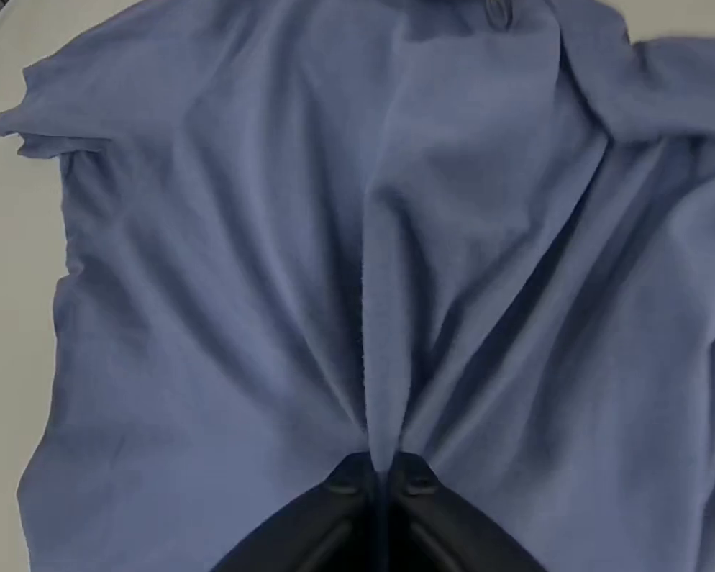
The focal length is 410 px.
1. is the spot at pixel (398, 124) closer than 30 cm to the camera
yes
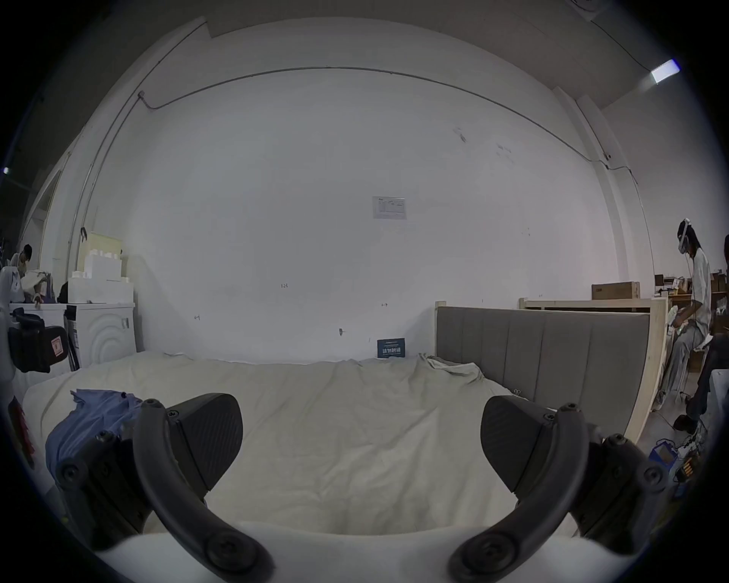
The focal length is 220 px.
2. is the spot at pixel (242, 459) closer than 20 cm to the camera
no
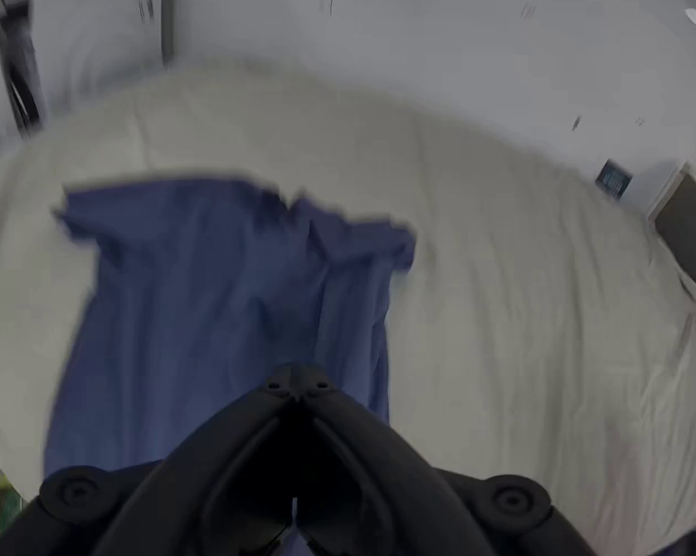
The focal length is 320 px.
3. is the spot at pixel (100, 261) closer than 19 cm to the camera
no
